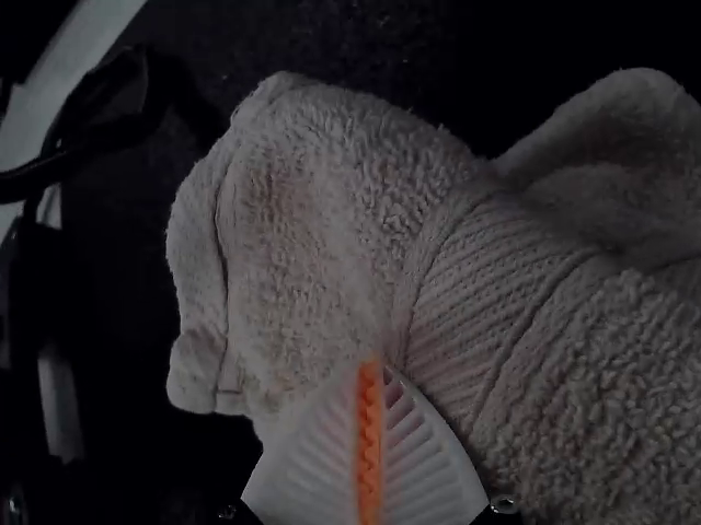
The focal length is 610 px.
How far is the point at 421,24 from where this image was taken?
0.627 feet

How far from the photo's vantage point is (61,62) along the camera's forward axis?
52.6 cm

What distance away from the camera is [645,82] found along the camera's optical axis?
11.4cm

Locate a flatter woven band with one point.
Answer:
(481, 272)

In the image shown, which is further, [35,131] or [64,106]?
[35,131]

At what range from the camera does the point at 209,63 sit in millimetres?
276

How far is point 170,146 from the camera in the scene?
0.918 feet

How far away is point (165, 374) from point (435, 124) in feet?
0.498

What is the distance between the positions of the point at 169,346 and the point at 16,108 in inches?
22.51

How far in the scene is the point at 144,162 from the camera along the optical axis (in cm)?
29.4

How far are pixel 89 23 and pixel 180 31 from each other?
0.275 meters

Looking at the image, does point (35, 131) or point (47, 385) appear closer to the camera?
point (47, 385)

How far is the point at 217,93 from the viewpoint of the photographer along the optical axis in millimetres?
263

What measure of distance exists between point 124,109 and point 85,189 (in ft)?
0.183

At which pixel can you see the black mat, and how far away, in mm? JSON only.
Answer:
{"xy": [351, 34], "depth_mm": 213}

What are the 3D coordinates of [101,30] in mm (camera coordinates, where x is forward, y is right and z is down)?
(460, -234, -222)

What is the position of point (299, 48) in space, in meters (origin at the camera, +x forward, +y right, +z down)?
(0.231, -0.024, -0.092)

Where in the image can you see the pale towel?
(318, 207)

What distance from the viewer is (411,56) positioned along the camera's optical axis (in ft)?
0.626

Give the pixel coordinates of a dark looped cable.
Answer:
[108, 137]

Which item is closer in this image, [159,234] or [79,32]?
[159,234]
